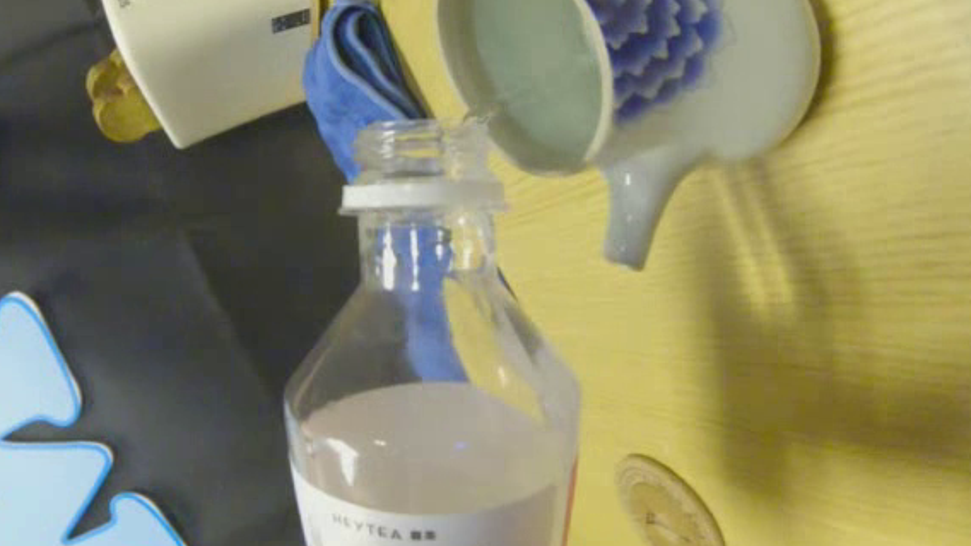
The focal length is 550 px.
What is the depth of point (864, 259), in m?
0.12
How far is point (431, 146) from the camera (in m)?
0.10
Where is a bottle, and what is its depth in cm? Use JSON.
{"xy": [431, 490], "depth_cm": 9.0}
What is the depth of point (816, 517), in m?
0.19
